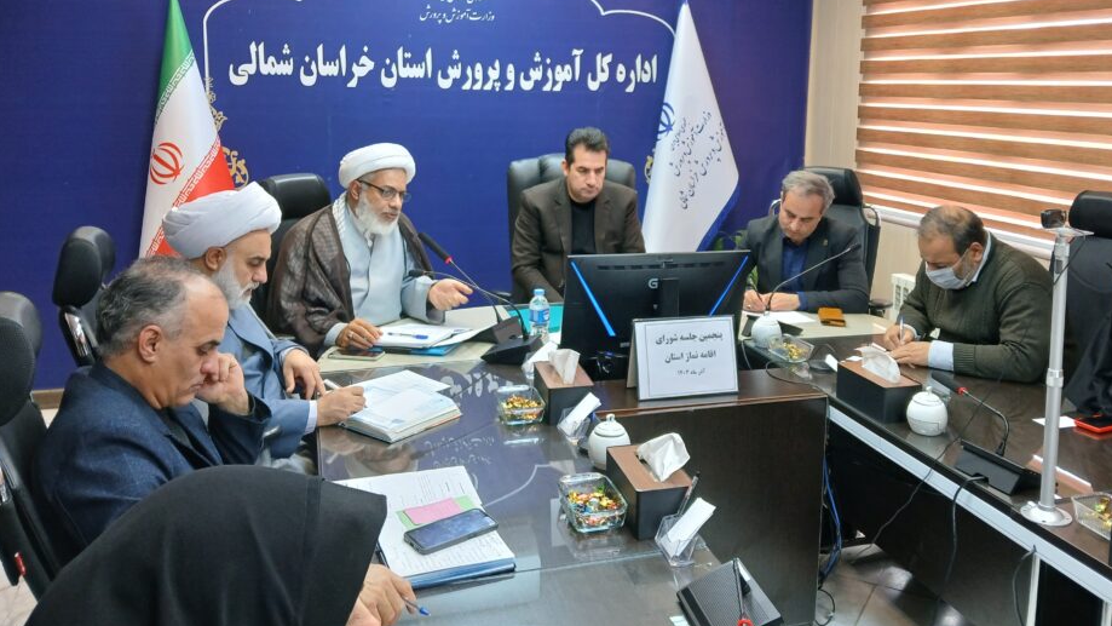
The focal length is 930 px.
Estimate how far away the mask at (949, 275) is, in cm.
305.0
